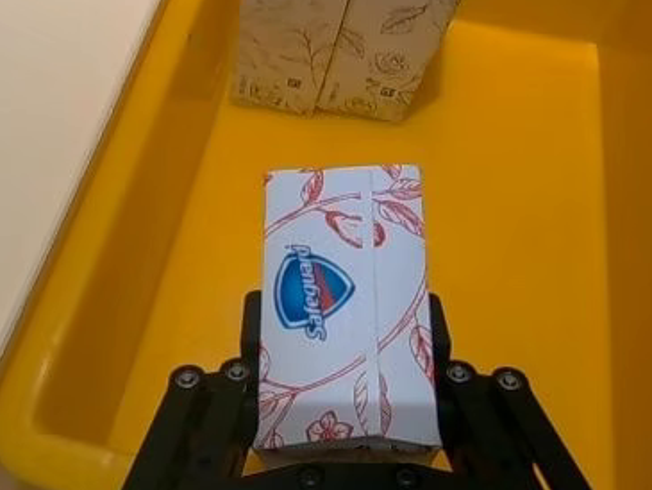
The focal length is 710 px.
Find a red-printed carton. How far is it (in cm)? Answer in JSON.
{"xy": [345, 258], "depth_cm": 14.7}
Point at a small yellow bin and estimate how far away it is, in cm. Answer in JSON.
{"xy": [538, 197], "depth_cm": 27.6}
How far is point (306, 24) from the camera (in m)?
0.243
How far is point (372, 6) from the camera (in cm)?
23.5
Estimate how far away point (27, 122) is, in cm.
28.7
